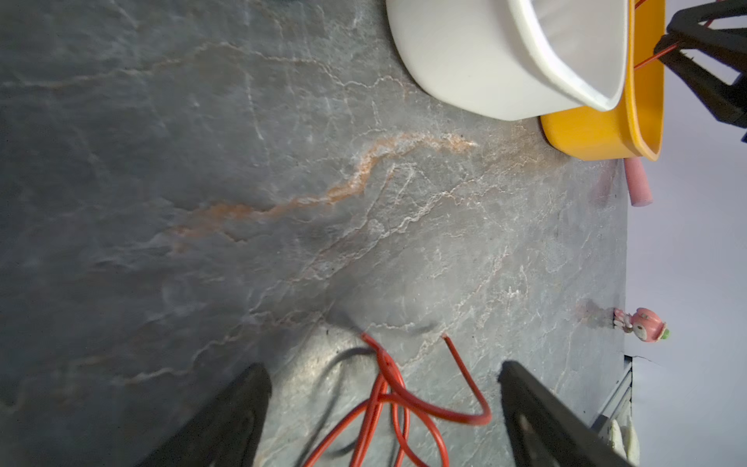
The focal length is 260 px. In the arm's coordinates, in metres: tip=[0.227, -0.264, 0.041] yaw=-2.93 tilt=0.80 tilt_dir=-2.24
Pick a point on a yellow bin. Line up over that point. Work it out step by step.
Yellow bin: at (595, 135)
Where the gripper would land: (334, 352)
Offset right in the picture ~ 0.215 m
Offset up in the picture ~ 0.123 m
Picture right, in the arm's axes = (cos(yaw), sin(yaw)) = (cos(-2.93), sin(-2.93)) = (-0.978, -0.210)
Picture up, in the arm's axes = (-sin(yaw), cos(yaw)) = (0.210, -0.978)
Move = offset right * picture right + offset up * picture up = 0.215 * (-0.978, -0.210) + 0.123 * (0.210, -0.978) = (-0.184, -0.165) m
Goal = tip + move = (0.227, -0.264) + (-0.184, -0.165) = (0.043, -0.429) m
Length of the move = sqrt((-0.184)**2 + (-0.165)**2) = 0.247 m
Lined up to begin with (within 0.02 m)? 0.247 >= 0.02, so no
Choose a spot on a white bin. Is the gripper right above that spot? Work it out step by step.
White bin: at (509, 59)
Where the gripper would land: (334, 352)
Offset right in the picture ~ 0.045 m
Offset up in the picture ~ 0.112 m
Picture right, in the arm's axes = (cos(yaw), sin(yaw)) = (cos(-2.93), sin(-2.93)) = (-0.978, -0.210)
Picture up, in the arm's axes = (-sin(yaw), cos(yaw)) = (0.210, -0.978)
Move = offset right * picture right + offset up * picture up = 0.045 * (-0.978, -0.210) + 0.112 * (0.210, -0.978) = (-0.020, -0.119) m
Goal = tip + move = (0.227, -0.264) + (-0.020, -0.119) = (0.207, -0.383) m
Length of the move = sqrt((-0.020)**2 + (-0.119)**2) = 0.121 m
Lined up (within 0.02 m)? 0.121 >= 0.02, so no
